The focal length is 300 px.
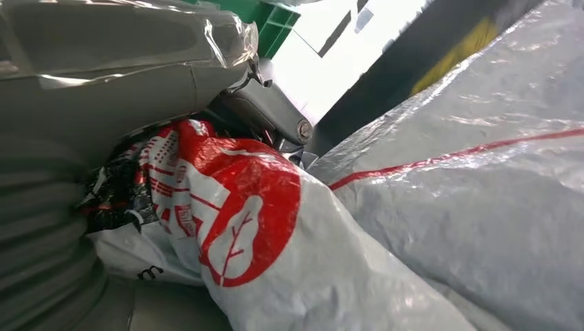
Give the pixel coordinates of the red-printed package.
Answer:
(275,228)

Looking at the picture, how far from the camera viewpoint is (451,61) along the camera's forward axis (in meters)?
0.32
